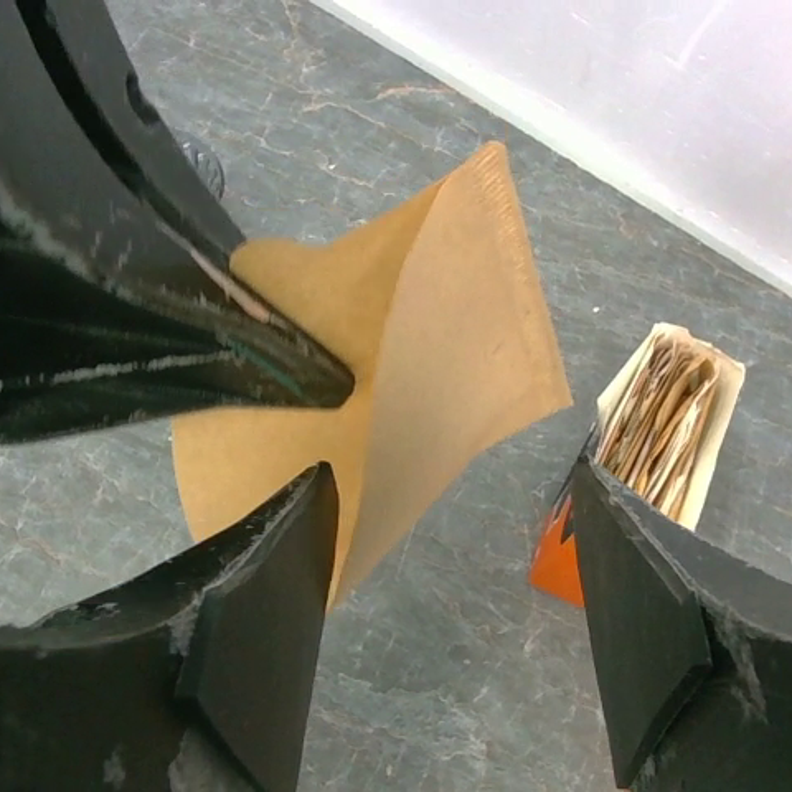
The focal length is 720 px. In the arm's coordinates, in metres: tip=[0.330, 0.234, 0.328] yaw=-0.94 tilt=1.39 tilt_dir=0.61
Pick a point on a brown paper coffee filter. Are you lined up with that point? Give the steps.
Brown paper coffee filter: pixel (414, 296)
Going straight down, the gripper lands at: (395, 680)
Gap right in the image ≈ -0.010 m (as if seen from straight overhead; perspective puts the point's pixel right of the landing spot)
Gap up in the image ≈ 0.028 m
Image right, in the arm's axes = (cos(yaw), sin(yaw)) = (cos(-0.94), sin(-0.94)) = (0.590, -0.808)
Image up, in the arm's axes = (-sin(yaw), cos(yaw)) = (0.808, 0.590)
Move = gap right · image right + gap up · image up = -0.010 · (0.590, -0.808) + 0.028 · (0.808, 0.590) = (0.017, 0.025) m
New position = tip + move = (0.330, 0.234) + (0.017, 0.025) = (0.347, 0.259) m
Length of the move = √(0.017² + 0.025²) = 0.030 m
Lined up (within 0.02 m)? 0.030 ≥ 0.02, so no
